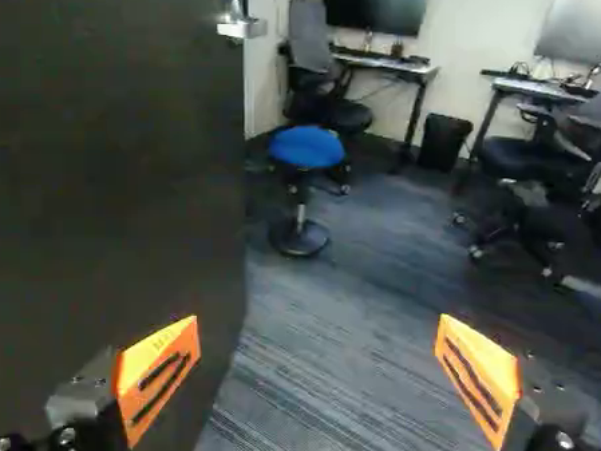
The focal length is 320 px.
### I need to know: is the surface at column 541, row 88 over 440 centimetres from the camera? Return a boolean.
false

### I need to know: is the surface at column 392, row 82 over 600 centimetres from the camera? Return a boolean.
false

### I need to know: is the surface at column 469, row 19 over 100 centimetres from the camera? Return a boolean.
true

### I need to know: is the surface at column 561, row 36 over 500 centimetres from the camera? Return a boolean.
false

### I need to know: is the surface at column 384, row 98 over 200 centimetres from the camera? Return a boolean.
true

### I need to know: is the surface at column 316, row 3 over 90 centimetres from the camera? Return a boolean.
true

